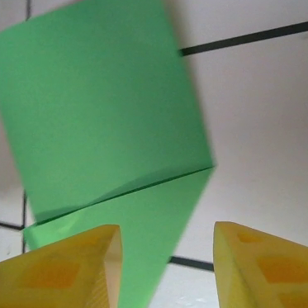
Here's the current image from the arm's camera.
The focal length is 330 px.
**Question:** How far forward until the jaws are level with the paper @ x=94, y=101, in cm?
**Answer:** 9.4 centimeters

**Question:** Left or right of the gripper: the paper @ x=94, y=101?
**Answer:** left

